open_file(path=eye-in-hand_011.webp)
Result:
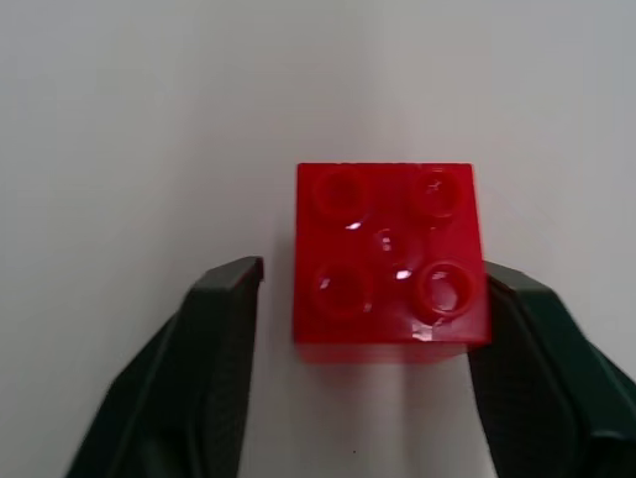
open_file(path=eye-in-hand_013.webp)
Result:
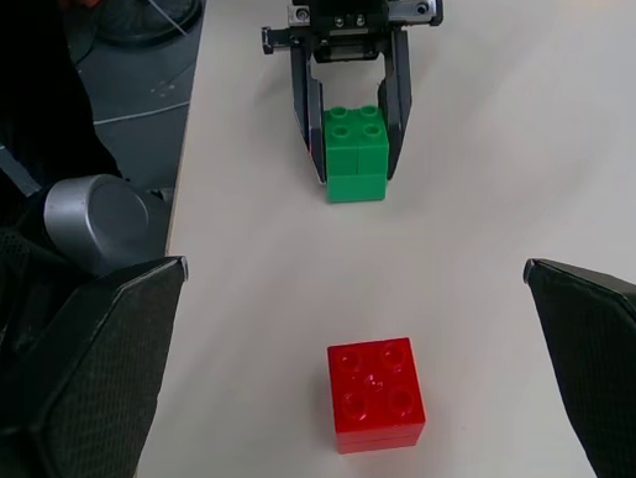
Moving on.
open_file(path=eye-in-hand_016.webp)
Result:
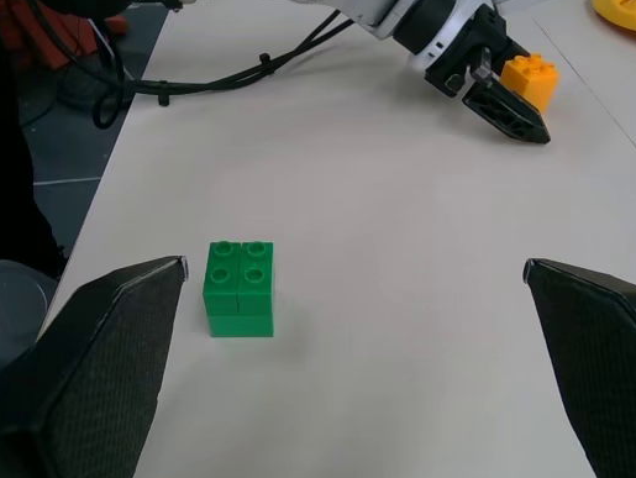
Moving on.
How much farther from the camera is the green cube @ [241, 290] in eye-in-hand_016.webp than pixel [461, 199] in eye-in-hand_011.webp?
13.4 centimeters
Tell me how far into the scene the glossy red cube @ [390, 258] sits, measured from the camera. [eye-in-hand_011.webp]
8.0 centimeters
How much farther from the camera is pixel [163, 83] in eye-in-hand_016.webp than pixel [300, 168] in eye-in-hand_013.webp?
10.1 centimeters
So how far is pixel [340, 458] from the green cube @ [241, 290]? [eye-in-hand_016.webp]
8.1 centimeters
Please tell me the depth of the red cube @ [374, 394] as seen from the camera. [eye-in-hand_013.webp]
16.6 centimeters
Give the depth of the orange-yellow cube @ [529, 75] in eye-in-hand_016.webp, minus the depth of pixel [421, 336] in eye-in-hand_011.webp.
27.5 centimeters
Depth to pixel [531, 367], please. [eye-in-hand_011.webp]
6.6 centimeters
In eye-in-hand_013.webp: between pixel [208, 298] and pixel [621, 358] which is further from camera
pixel [208, 298]
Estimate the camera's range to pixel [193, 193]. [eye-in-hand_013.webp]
26.9 centimeters
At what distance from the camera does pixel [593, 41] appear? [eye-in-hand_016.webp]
49.7 centimeters
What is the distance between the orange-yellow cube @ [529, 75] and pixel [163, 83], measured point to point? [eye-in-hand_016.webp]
27.3 centimeters
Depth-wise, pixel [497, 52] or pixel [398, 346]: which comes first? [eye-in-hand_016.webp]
pixel [398, 346]
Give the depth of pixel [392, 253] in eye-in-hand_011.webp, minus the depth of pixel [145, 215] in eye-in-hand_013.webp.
-35.7 centimeters
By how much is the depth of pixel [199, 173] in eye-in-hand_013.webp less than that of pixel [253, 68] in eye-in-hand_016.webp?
11.9 centimeters
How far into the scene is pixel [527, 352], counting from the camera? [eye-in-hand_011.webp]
6.8 centimeters
